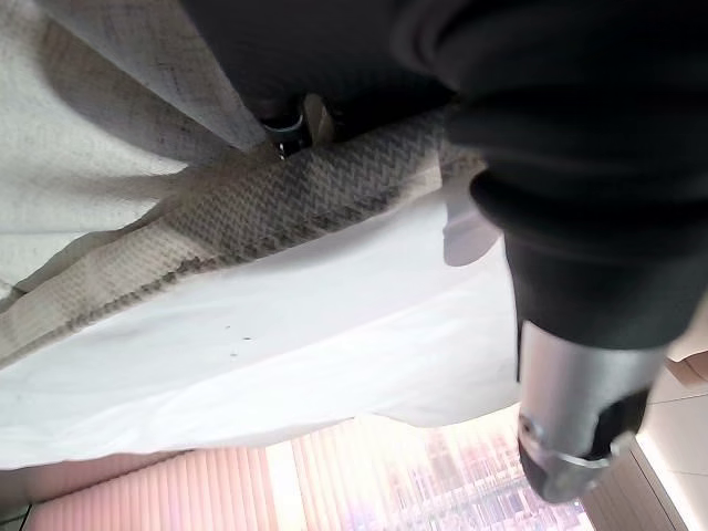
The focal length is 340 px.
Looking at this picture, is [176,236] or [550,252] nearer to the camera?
[550,252]

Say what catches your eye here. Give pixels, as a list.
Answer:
- woven cream blanket [278, 204]

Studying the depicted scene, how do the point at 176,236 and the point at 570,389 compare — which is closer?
the point at 570,389

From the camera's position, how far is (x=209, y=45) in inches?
2.63

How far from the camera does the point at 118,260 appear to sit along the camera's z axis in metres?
0.117

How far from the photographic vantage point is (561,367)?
7.7 cm

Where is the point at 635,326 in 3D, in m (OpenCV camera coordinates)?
(0.051, 0.008, 0.064)

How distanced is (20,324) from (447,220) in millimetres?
182

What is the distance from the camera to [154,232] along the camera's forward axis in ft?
0.361

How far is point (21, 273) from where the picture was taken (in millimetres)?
140

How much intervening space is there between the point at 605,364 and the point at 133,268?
5.29 inches

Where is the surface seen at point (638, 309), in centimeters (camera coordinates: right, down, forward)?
(4.9, 0.4, 6.2)

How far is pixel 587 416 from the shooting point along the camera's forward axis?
8.0 cm

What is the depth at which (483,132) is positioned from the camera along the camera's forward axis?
63 mm

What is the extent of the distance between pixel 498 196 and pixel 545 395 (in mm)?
49

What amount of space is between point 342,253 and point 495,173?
0.091 meters

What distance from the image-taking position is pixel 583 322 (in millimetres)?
68

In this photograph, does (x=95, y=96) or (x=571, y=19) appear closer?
(x=571, y=19)
